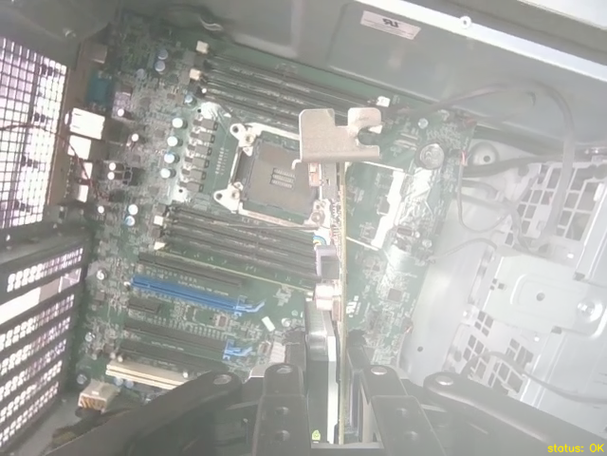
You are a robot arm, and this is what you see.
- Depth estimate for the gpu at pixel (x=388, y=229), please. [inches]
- 10.6 inches.
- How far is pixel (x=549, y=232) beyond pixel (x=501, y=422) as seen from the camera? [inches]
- 6.3 inches.
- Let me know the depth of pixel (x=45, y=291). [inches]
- 10.5 inches.
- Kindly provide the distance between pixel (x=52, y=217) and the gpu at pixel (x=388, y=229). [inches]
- 10.0 inches.
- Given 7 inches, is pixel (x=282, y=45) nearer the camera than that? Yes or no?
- No.
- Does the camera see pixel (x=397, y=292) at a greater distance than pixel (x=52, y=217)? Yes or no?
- Yes.
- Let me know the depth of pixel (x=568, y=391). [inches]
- 10.2 inches.
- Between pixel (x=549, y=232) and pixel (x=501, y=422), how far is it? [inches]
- 8.1 inches.
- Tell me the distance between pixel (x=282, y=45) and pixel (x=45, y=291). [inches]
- 9.8 inches.
